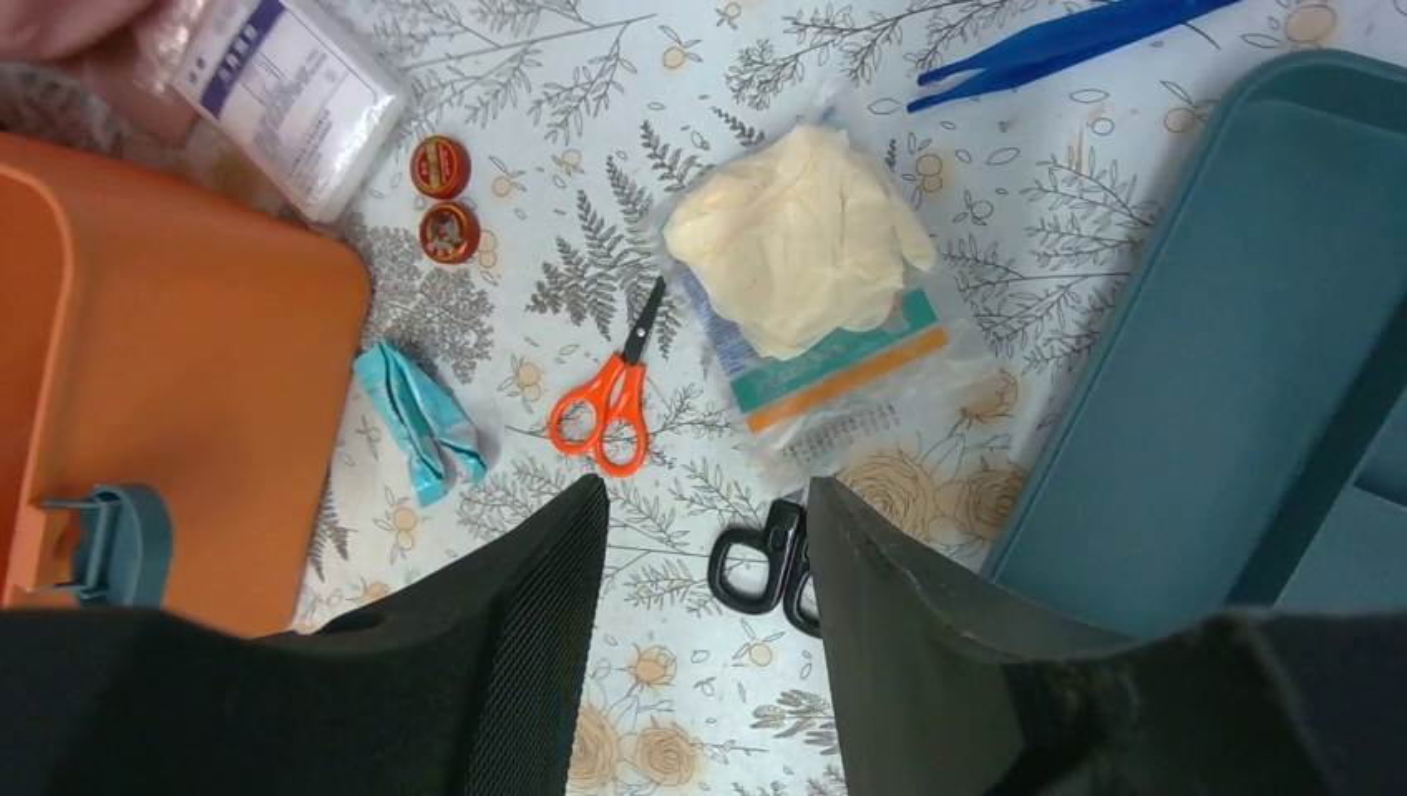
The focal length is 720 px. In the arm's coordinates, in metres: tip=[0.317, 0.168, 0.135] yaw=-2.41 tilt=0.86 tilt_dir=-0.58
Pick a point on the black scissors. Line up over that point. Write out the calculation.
Black scissors: at (778, 539)
Spot straight below the gripper: (808, 436)
Error right in the picture ≈ -0.011 m
Error up in the picture ≈ -0.040 m
Picture right, in the arm's axes = (cos(yaw), sin(yaw)) = (cos(-2.41), sin(-2.41)) = (-0.744, -0.668)
Picture up, in the arm's axes = (-sin(yaw), cos(yaw)) = (0.668, -0.744)
Move = error right × picture right + error up × picture up = -0.011 × (-0.744, -0.668) + (-0.040) × (0.668, -0.744) = (-0.019, 0.037) m
Target = tip + move = (0.317, 0.168) + (-0.019, 0.037) = (0.298, 0.205) m
Distance to move = √((-0.019)² + 0.037²) = 0.042 m
Already lined up (within 0.02 m)? 0.042 ≥ 0.02, so no
